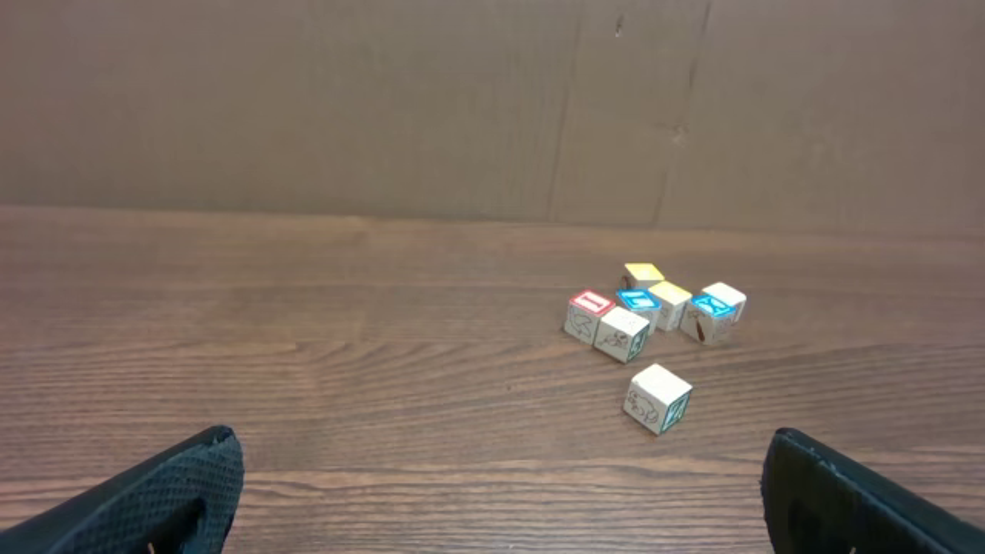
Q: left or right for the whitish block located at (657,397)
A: right
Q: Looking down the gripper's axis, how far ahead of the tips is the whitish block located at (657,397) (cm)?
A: 18.9 centimeters
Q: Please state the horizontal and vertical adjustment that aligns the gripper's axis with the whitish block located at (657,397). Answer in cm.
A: right 10.8 centimeters, down 14.2 centimeters
